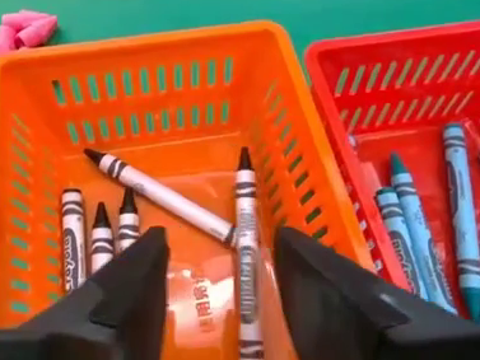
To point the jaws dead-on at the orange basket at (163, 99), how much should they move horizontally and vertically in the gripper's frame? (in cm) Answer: 1.9 left, then 2.5 up
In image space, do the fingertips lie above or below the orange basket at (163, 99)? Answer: below
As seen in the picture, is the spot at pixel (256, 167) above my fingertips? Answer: yes
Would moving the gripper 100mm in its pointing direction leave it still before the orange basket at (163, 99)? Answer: no
